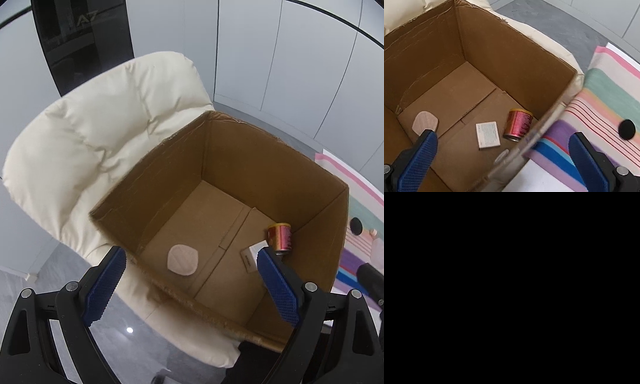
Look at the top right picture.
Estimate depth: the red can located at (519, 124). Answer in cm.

36.3 centimeters

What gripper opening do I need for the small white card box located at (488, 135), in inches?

1.7 inches

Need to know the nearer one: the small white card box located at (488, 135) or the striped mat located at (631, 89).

The small white card box

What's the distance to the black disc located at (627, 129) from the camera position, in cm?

34.7 centimeters

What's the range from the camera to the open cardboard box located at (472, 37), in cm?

39.9 centimeters

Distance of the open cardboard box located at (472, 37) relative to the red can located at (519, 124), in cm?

22.0 centimeters

